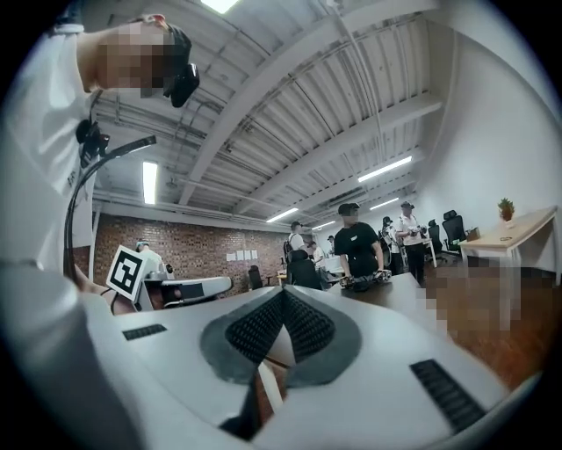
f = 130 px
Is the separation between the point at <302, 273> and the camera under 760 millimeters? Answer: no
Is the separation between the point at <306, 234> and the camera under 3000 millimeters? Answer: no
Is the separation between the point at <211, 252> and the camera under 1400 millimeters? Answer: no
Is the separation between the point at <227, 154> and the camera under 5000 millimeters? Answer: yes
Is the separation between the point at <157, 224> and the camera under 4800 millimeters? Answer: yes
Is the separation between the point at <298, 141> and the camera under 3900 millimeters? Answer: yes
